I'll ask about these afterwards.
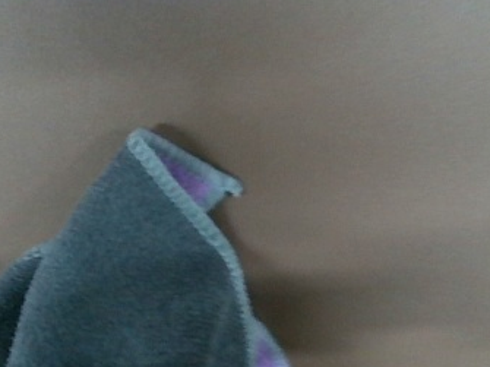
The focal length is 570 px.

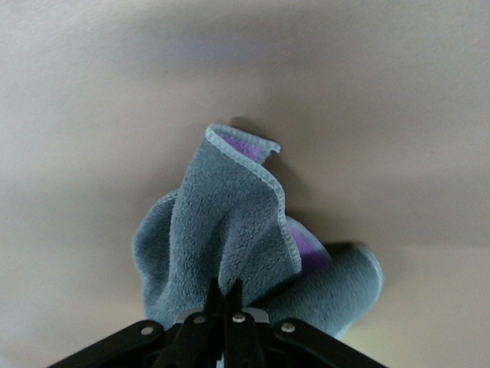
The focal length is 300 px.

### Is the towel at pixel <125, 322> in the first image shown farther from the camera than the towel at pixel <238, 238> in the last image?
yes

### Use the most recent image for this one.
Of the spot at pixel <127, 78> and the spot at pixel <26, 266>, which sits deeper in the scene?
the spot at pixel <26, 266>

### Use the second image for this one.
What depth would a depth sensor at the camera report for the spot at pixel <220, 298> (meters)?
0.137 m

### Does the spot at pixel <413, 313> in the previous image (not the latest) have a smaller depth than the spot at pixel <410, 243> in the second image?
no

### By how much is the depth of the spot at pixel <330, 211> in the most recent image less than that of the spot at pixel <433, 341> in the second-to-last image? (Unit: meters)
0.035 m

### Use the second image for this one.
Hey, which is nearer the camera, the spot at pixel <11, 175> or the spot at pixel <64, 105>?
the spot at pixel <64, 105>

